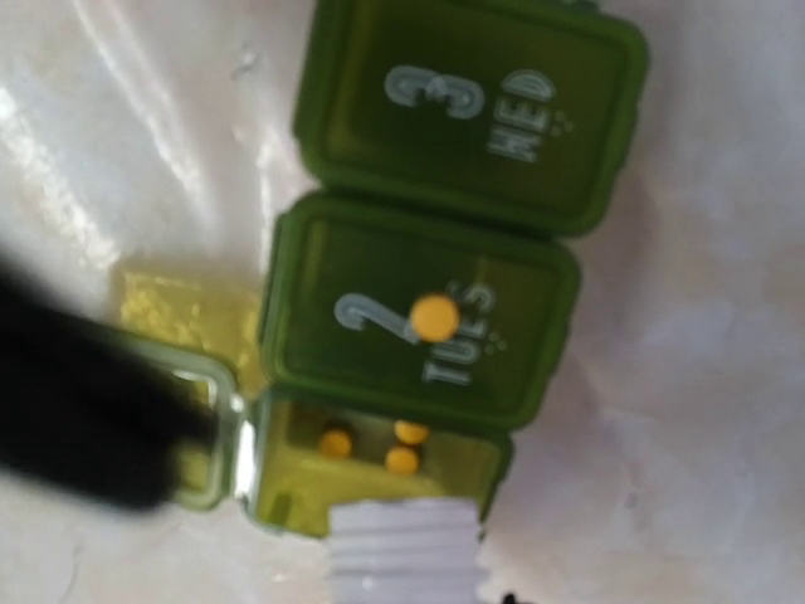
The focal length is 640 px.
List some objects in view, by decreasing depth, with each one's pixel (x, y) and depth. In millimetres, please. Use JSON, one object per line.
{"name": "orange pill", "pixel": [401, 459], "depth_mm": 95}
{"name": "orange pill", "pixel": [335, 443], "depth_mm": 94}
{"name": "orange pill", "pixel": [409, 433], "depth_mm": 93}
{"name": "green pill organizer", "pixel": [415, 316], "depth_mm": 85}
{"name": "orange pill", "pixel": [435, 318], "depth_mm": 85}

